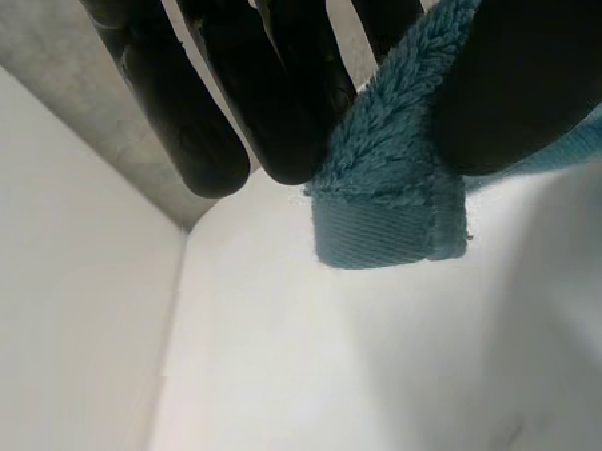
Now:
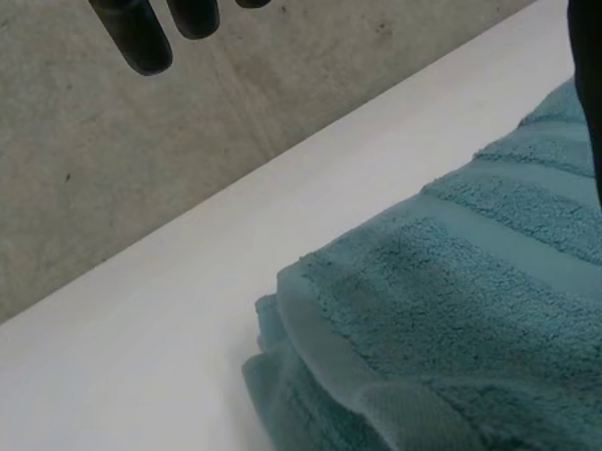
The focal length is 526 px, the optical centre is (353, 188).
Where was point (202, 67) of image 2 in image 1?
out of view
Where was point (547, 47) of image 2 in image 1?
out of view
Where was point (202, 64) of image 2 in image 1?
out of view
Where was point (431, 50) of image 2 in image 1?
out of view
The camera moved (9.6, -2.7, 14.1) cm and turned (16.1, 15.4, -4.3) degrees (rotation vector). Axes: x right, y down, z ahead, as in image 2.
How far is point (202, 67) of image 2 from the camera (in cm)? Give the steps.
Match in image 1: out of view, so can't triangulate
Depth by eye ≈ 60.5 cm
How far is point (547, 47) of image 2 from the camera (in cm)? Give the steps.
Match in image 1: out of view, so can't triangulate
Depth by eye ≈ 63.2 cm
